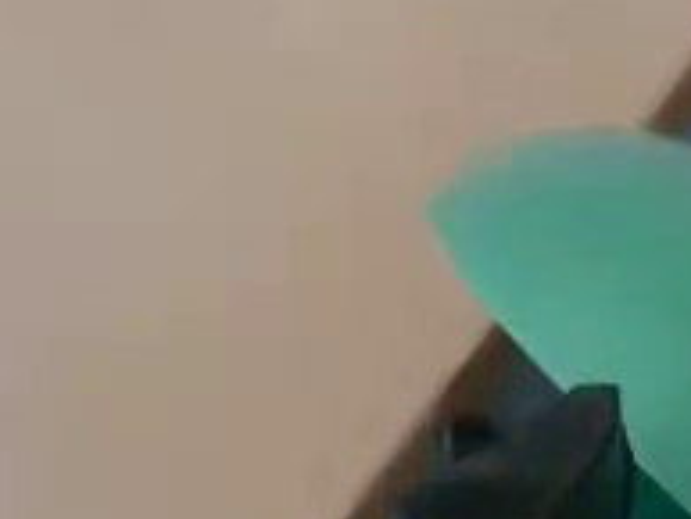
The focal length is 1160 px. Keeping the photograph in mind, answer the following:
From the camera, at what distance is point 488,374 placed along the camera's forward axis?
1.397ft

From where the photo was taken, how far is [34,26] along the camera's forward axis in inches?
25.24

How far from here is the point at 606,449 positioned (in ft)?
0.298

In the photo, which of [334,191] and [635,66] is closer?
[635,66]

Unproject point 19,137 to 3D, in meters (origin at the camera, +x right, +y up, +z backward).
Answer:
(-0.152, 0.060, -0.617)

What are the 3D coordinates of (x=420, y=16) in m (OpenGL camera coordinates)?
(0.032, 0.101, -0.489)

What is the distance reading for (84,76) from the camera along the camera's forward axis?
60.4 centimetres

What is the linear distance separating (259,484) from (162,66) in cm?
21.4

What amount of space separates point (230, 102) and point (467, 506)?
47.0cm

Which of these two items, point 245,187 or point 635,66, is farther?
point 245,187

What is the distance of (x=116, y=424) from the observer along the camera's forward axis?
0.515 metres

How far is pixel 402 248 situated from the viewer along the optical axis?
0.456 meters

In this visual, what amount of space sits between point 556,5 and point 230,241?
16.9 centimetres

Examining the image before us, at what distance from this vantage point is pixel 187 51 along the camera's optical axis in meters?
0.567

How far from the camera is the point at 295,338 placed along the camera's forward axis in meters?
0.474

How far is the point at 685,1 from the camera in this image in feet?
1.362

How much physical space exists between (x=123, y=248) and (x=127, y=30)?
117mm

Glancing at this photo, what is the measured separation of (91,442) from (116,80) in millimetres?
175

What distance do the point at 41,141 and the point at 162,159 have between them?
8.3 cm

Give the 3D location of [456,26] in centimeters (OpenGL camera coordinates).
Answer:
(4.6, 9.5, -47.7)
